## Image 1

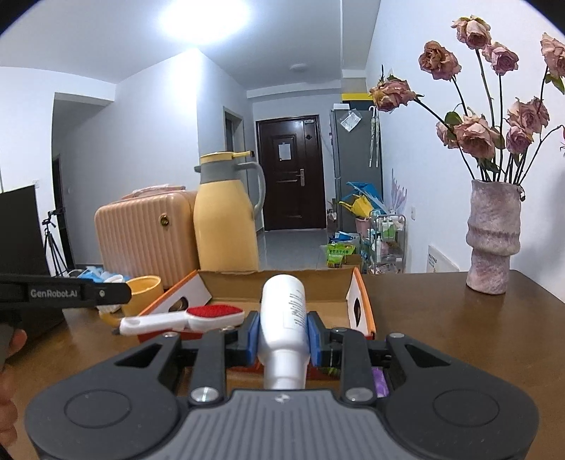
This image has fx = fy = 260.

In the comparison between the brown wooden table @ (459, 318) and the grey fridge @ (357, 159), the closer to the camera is the brown wooden table.
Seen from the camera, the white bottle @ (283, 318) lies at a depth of 13cm.
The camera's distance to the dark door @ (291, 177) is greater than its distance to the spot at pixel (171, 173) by 187cm.
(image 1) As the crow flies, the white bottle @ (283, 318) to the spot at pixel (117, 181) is 371cm.
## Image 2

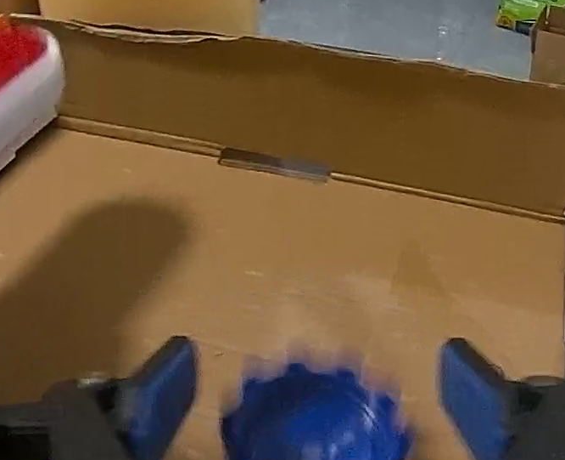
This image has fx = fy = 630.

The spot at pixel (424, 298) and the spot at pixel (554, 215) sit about 8cm from each other.
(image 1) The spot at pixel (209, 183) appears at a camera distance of 53cm.
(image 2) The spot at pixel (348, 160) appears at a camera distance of 30cm.
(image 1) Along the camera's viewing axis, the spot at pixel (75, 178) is 304cm out.
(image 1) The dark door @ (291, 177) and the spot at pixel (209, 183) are 428cm apart.
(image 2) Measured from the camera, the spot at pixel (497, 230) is 28cm away.
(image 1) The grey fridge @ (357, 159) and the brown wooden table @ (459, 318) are 275cm apart.
